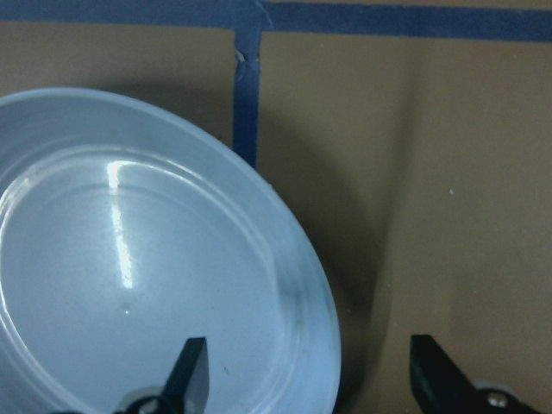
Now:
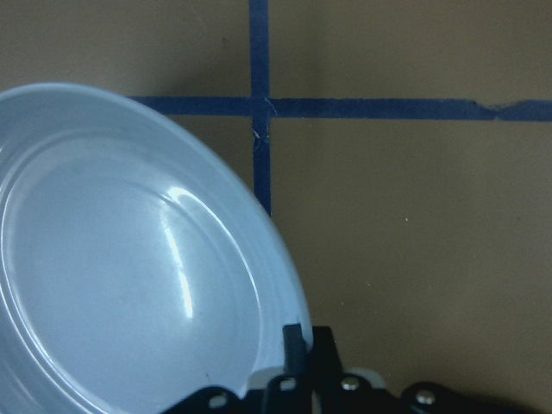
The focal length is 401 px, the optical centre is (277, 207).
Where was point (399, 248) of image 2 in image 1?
[437, 234]
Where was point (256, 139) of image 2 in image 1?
[240, 64]
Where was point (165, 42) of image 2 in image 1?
out of view
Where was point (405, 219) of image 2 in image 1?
[449, 191]
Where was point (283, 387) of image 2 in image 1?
on the gripper
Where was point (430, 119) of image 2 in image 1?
[500, 40]
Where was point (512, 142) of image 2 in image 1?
out of view
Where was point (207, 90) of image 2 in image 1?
out of view
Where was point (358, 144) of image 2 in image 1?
[390, 76]
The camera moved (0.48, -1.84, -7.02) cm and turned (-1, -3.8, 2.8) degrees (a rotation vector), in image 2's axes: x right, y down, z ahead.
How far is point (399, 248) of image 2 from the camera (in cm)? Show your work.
In image 1: (437, 234)
Lens distortion: small
Corrected for the turn = (437, 234) rotated by (1, 3.8, -2.8) degrees = (470, 219)
Shift in x = 470 - 399 = 71 px
Pixels from centre = 470 - 277 = 193 px
Depth = (focal length · move right - pixels from centre · move ahead) / shift = (401 · 0.48 - 193 · (-7.02)) / 71 = (192.48 - (-1354.86)) / 71 = 1547.34 / 71 = 21.8 cm
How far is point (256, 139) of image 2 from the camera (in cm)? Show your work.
In image 1: (240, 64)
Lens distortion: small
Corrected for the turn = (240, 64) rotated by (1, 3.8, -2.8) degrees = (259, 58)
Shift in y = 58 - 139 = -81 px
Pixels from centre = 58 - 207 = -149 px
Depth = (focal length · move down - pixels from centre · move ahead) / shift = (401 · (-1.84) - (-149) · (-7.02)) / (-81) = (-737.84 - 1045.98) / (-81) = -1783.82 / (-81) = 22.0 cm
